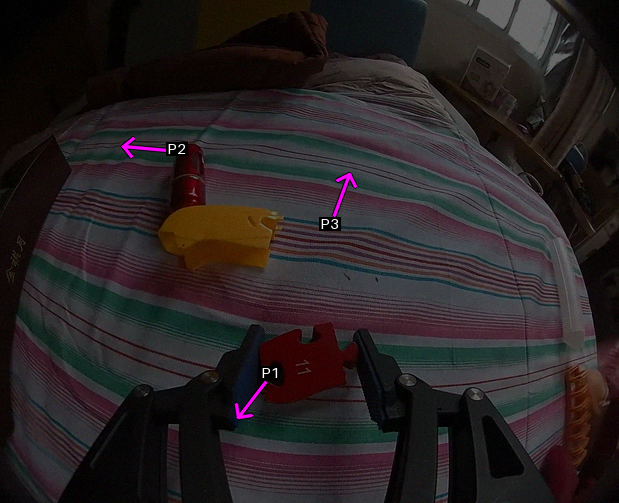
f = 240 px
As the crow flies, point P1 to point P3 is 18.7 cm.
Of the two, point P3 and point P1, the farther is point P3.
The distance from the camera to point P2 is 17.6 cm.
